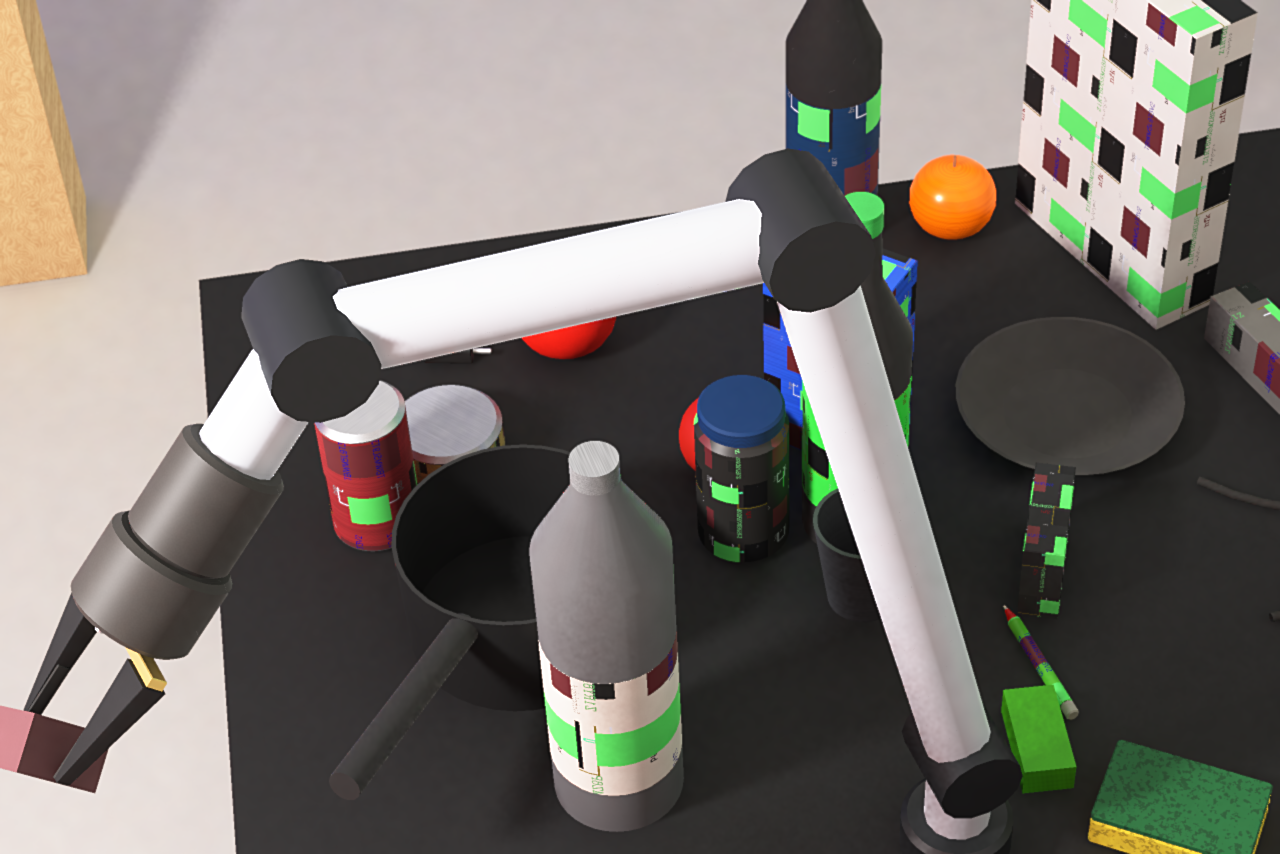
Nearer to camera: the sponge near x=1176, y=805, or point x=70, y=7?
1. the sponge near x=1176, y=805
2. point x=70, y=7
1
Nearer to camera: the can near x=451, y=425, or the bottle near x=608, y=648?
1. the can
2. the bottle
2
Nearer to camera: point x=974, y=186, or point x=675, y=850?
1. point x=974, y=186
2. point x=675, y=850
2
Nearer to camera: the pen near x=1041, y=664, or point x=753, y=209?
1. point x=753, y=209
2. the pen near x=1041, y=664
1
